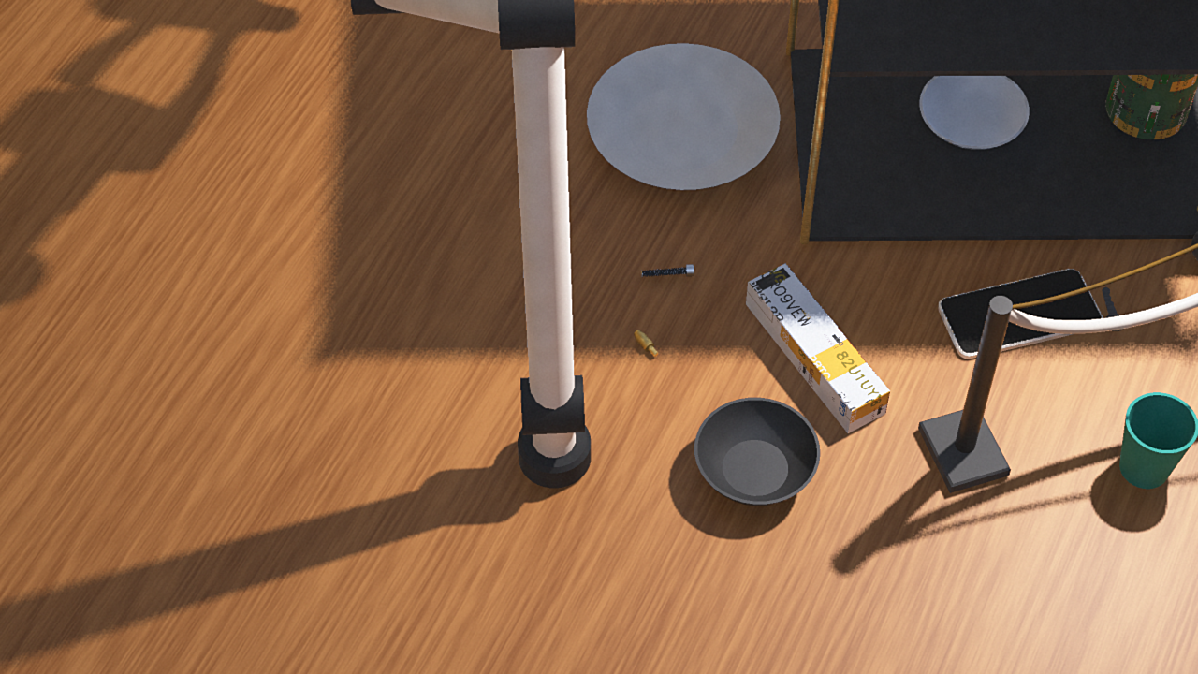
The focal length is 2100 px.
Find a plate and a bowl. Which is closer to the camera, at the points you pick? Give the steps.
Plate: pixel (683, 116), depth ≈ 224.5 cm
Bowl: pixel (757, 451), depth ≈ 200.2 cm
Comparison: 200.2 < 224.5
Closer: bowl
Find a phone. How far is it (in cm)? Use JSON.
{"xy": [974, 305], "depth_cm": 209.4}
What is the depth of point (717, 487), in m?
1.94
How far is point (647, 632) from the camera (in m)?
1.90
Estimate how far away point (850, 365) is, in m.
2.02
